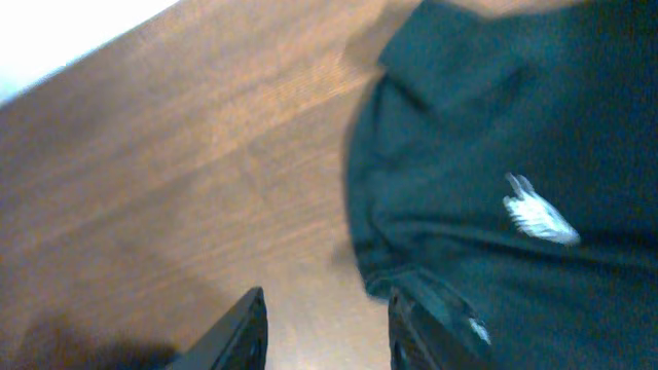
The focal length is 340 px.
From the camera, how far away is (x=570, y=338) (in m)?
0.208

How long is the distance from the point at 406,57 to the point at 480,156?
86 mm

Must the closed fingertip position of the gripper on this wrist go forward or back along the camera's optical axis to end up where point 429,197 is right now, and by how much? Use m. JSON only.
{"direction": "forward", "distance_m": 0.134}

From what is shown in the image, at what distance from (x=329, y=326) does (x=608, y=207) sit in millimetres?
199

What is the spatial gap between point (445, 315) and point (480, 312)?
0.022 m

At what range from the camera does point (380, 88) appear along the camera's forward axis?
24.0 cm

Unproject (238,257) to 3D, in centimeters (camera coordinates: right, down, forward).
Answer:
(-7.2, 5.6, 26.1)

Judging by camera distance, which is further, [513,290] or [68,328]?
[68,328]

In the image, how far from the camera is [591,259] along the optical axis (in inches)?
8.16

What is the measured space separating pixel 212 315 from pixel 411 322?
0.769ft

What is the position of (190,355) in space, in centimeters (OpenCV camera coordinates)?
(-2.5, 3.0, 5.9)

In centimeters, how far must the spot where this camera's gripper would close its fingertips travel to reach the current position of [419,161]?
15.8

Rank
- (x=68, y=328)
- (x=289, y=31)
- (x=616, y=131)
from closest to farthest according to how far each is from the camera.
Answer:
(x=616, y=131), (x=289, y=31), (x=68, y=328)

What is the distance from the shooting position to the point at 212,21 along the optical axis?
273 millimetres

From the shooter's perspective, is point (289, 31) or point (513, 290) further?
point (289, 31)

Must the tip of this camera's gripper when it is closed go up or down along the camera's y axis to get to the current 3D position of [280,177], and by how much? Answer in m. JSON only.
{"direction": "up", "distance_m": 0.040}

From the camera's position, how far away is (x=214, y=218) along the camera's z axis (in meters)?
0.267

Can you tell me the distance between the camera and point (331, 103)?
24.8cm

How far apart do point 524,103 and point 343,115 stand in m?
0.121

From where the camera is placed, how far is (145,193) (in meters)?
0.282

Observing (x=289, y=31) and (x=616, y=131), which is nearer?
(x=616, y=131)

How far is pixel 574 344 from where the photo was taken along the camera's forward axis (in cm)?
20.8

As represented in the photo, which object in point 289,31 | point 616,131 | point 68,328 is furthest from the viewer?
point 68,328

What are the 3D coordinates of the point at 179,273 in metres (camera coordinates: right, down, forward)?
(-0.123, 0.072, 0.272)

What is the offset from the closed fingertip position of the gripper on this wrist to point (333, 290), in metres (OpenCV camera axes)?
(0.004, 0.042, 0.148)

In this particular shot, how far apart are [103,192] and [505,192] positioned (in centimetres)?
32.3

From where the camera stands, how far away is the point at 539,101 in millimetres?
216
